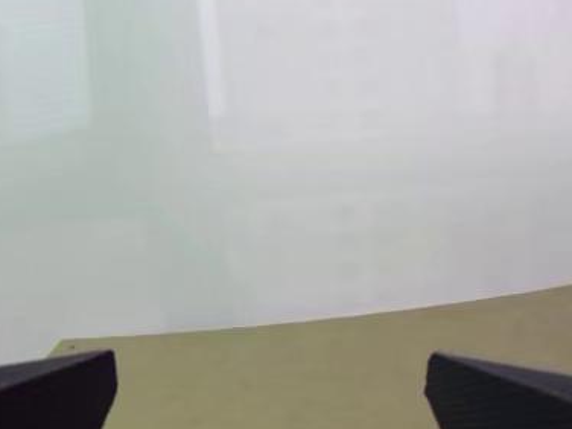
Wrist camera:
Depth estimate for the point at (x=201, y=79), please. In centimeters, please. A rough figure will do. 54 cm
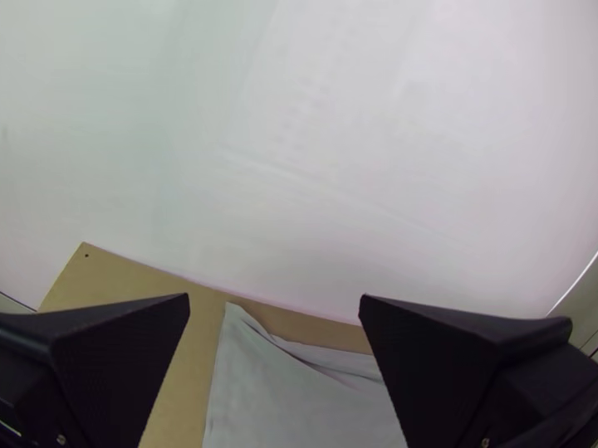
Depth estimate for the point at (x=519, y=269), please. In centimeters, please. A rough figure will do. 56 cm
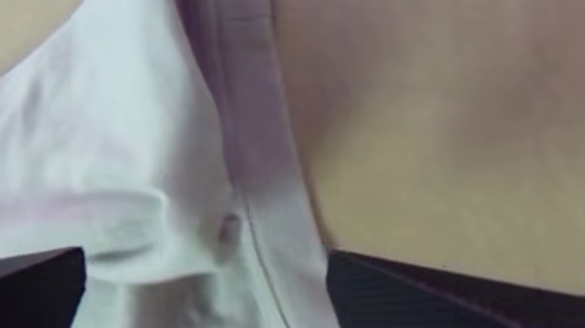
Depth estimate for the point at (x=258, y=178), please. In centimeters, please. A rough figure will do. 17 cm
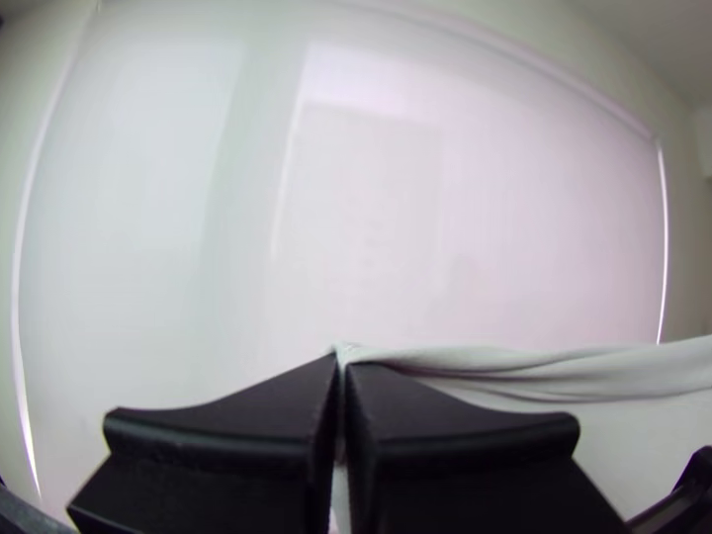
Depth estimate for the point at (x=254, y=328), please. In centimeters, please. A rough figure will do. 59 cm
